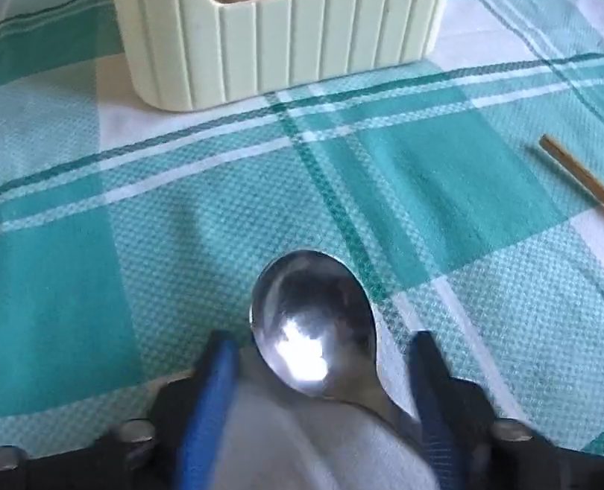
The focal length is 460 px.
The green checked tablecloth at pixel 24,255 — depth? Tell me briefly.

0.144 meters, roughly.

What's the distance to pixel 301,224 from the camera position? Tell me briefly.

About 0.156 meters.

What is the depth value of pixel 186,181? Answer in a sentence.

The depth is 0.165 meters.

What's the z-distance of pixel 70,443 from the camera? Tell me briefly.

0.111 meters.

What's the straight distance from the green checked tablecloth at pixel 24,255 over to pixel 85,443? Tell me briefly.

Straight line: 0.072 meters.

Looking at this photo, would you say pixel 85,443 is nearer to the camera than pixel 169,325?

Yep.

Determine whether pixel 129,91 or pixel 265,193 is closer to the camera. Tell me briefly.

Should be pixel 265,193.

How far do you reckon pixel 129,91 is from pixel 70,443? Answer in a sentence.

It's about 0.152 meters.

